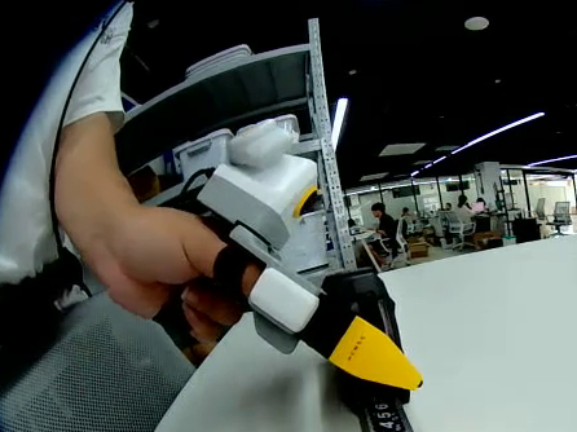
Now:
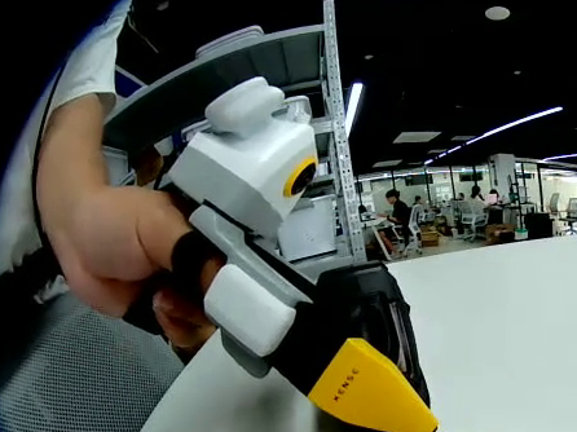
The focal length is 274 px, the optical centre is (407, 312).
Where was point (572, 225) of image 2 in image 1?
[559, 229]
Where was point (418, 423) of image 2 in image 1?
[409, 378]
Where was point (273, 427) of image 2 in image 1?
[289, 410]
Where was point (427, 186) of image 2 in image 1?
[414, 198]
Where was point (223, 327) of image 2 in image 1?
[264, 313]
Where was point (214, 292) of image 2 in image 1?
[258, 288]
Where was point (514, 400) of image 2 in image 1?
[491, 374]
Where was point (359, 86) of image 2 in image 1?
[343, 101]
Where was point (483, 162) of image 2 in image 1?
[469, 171]
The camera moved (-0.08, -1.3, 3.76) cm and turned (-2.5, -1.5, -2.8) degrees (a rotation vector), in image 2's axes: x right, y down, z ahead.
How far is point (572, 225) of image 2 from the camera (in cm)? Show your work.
In image 1: (559, 229)
Lens distortion: too large to triangulate
Estimated depth: about 436.5 cm
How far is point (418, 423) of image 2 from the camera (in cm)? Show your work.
In image 1: (409, 378)
Lens distortion: too large to triangulate
Estimated depth: about 9.6 cm
